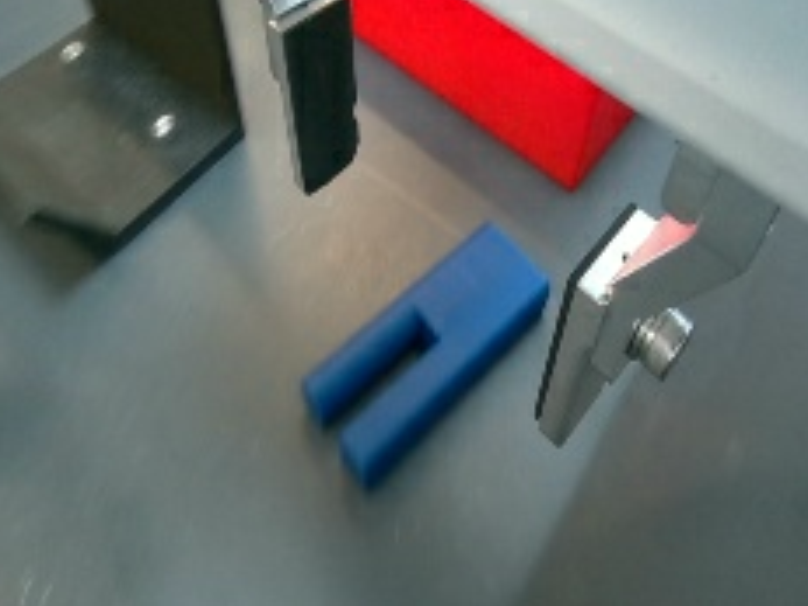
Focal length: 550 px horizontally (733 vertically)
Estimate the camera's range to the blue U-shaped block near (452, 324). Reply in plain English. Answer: The depth of the blue U-shaped block near (452, 324) is 0.215 m.
